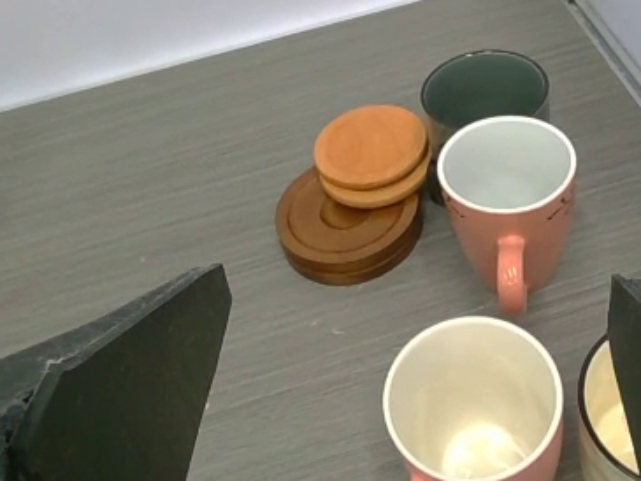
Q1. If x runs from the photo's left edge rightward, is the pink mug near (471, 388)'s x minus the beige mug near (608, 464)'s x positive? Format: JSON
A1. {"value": "no"}

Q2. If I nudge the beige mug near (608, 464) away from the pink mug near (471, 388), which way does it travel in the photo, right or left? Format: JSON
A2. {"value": "right"}

